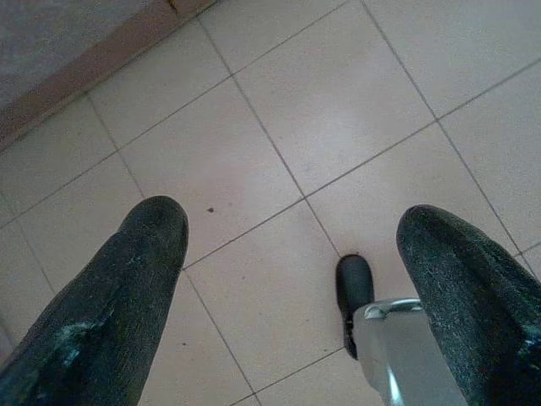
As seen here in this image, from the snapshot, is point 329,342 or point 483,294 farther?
point 329,342

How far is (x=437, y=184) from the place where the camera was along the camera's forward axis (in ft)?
2.093

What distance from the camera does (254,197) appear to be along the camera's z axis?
2.257 ft

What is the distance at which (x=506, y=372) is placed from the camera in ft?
0.198

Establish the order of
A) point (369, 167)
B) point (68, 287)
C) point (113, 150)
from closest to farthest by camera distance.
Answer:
point (68, 287), point (369, 167), point (113, 150)

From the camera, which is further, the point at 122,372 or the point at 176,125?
the point at 176,125

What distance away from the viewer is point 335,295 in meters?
0.665

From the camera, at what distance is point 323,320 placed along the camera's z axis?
667 mm

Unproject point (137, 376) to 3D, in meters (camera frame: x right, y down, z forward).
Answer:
(-0.028, 0.036, 0.071)

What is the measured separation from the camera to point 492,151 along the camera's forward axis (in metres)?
0.625

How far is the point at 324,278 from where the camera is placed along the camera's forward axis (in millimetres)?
667

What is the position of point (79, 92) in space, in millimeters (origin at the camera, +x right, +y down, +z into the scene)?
(-418, -240, 727)

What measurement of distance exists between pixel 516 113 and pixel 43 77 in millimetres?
884

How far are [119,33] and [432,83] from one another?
59.4cm

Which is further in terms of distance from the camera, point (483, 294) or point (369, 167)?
point (369, 167)

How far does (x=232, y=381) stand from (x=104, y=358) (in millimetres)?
728

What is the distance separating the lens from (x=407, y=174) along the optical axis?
644mm

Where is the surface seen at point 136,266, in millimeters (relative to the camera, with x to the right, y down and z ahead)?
(-28, 13, 69)

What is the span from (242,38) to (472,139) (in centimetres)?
49.0

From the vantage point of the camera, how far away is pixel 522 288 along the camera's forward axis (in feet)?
0.202

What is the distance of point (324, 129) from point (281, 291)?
33.2 centimetres

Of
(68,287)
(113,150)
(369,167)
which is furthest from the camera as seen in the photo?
(113,150)

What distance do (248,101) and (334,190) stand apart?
0.822 ft
